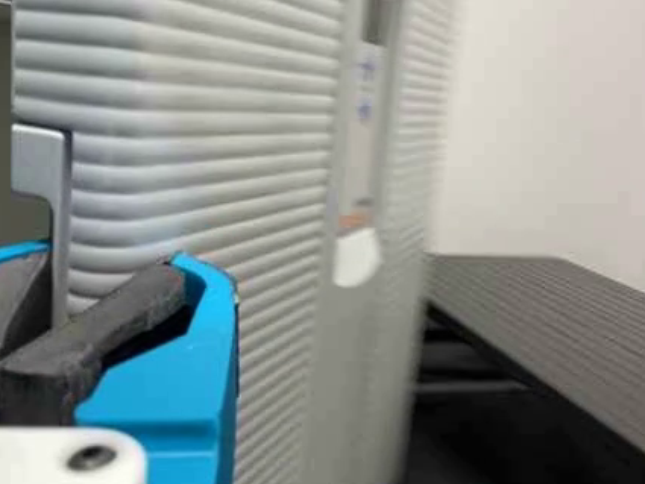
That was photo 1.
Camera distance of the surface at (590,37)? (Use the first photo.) 708 millimetres or so.
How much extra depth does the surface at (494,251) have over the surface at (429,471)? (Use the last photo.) Roughly 197 millimetres.
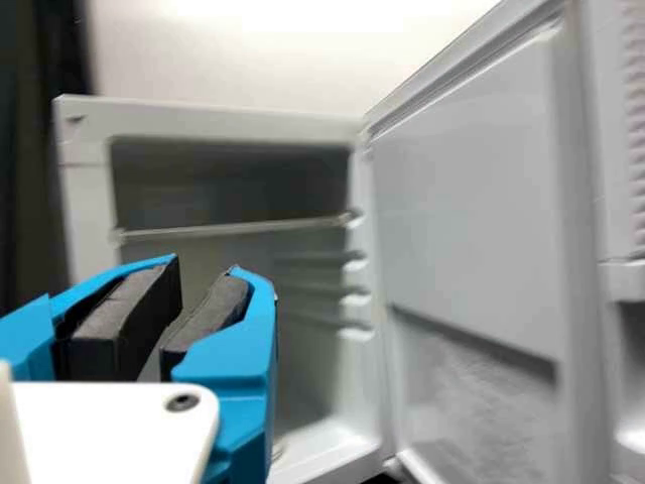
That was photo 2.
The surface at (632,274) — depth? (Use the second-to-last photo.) 754 millimetres, roughly.
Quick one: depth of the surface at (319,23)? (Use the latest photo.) Depth: 557 millimetres.
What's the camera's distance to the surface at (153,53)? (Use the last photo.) The surface at (153,53) sits about 533 millimetres away.
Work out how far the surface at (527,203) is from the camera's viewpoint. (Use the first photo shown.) Somewhere near 731 millimetres.
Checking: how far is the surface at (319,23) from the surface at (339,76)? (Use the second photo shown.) Around 67 millimetres.
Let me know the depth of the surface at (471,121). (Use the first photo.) It's about 686 millimetres away.
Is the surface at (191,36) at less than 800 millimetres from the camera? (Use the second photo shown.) Yes
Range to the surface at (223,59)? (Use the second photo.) The camera is 543 millimetres from the surface at (223,59).
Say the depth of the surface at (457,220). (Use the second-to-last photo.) About 707 millimetres.
